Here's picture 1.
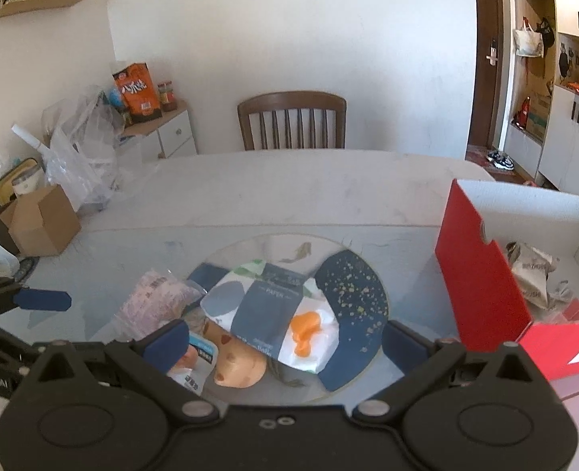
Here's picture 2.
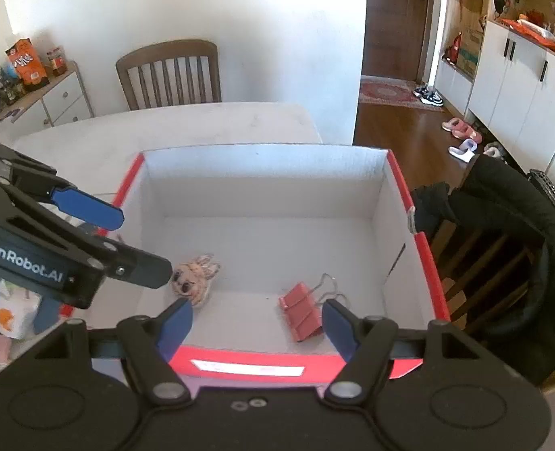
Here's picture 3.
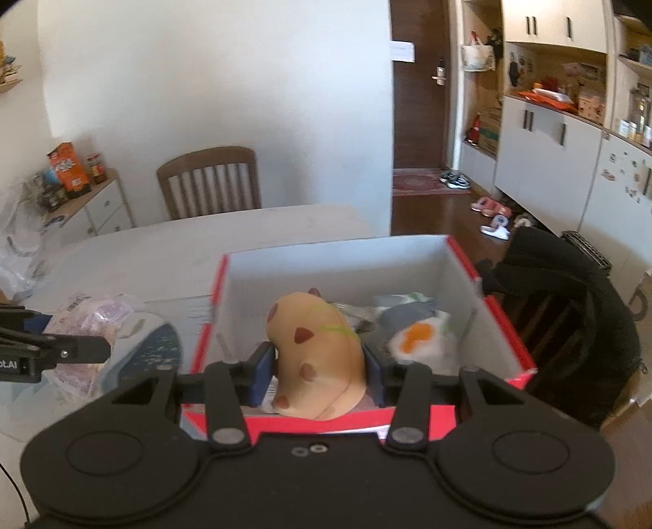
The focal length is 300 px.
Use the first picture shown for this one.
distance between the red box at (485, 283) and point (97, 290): 46.8 centimeters
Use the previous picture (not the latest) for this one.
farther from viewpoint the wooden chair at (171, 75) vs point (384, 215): the wooden chair at (171, 75)
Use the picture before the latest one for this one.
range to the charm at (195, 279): 28.6 centimeters
